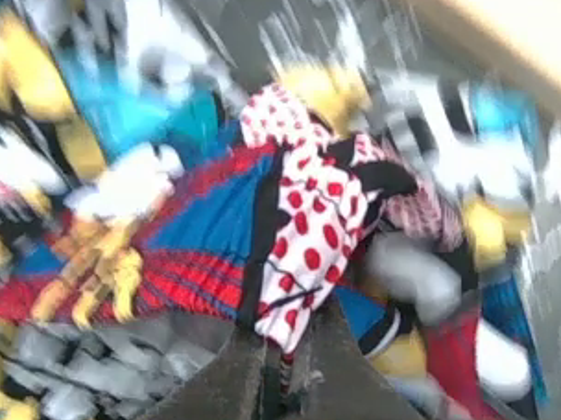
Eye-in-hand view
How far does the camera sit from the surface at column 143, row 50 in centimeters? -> Measured from the camera, the surface at column 143, row 50 is 36.1 centimetres away.
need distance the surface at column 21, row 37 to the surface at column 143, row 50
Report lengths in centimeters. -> The direct distance between the surface at column 21, row 37 and the surface at column 143, row 50 works out to 5.3 centimetres.
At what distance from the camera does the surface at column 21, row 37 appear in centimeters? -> From where the picture was taken, the surface at column 21, row 37 is about 35.9 centimetres away.
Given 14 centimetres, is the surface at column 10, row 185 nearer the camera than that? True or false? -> False
